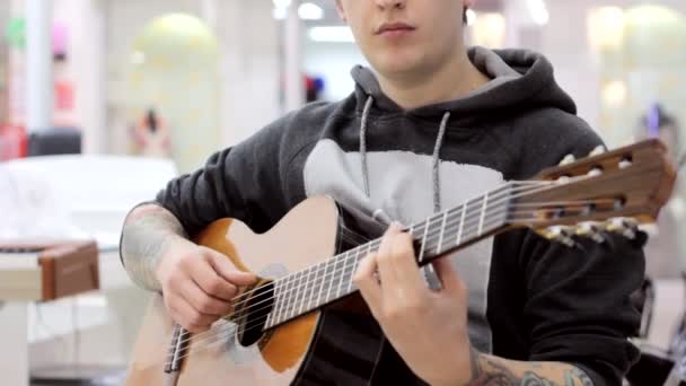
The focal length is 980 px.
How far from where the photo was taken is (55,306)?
12.3 ft

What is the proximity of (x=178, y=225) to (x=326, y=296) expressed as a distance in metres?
0.52

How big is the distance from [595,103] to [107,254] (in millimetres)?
4051

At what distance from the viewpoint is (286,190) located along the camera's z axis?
142cm

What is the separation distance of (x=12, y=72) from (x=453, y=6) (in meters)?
5.78

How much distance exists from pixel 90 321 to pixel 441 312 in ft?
10.1

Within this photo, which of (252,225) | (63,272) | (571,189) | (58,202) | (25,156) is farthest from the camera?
(25,156)

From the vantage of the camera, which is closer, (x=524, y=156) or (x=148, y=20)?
(x=524, y=156)

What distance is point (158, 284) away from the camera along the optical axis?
1453mm

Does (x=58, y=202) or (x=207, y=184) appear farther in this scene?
(x=58, y=202)

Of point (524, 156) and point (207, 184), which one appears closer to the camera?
point (524, 156)

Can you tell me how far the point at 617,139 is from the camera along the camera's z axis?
20.4 ft

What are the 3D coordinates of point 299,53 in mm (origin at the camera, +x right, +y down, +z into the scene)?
(-295, -946, 6676)

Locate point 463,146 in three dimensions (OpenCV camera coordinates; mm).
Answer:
(150, -58, 1228)

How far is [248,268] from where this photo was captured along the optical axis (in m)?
1.31

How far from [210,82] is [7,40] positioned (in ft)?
4.50

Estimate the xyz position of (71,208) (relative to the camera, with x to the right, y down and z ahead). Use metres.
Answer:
(-1.08, 0.06, 3.90)

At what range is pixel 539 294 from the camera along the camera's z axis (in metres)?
1.09

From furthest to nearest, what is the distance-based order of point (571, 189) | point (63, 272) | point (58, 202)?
point (58, 202)
point (63, 272)
point (571, 189)

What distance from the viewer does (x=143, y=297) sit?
3.60 metres

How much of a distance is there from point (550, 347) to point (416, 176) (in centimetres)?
29

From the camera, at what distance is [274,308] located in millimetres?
1180

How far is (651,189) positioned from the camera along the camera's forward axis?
780 millimetres
